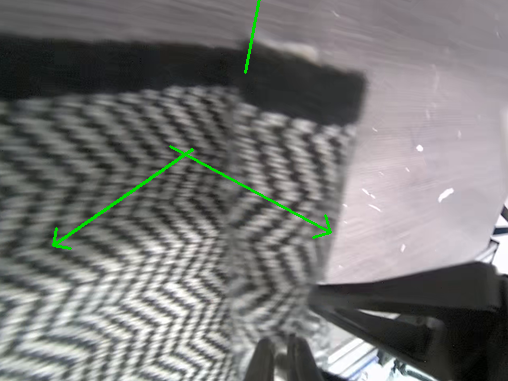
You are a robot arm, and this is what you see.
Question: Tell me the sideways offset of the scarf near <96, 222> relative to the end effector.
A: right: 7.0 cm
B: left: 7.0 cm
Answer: B: left: 7.0 cm

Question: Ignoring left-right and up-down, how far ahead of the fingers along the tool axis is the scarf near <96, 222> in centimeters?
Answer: 2.8 cm

